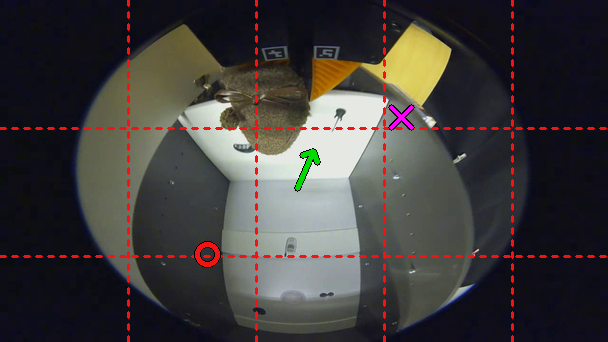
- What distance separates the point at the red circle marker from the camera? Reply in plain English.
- The scene depth at the point at the red circle marker is 22.9 centimeters.
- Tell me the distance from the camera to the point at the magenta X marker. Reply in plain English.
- The range from the camera to the point at the magenta X marker is 16.5 centimeters.
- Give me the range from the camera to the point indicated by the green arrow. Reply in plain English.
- The image puts the point indicated by the green arrow at a depth of 30.0 centimeters.
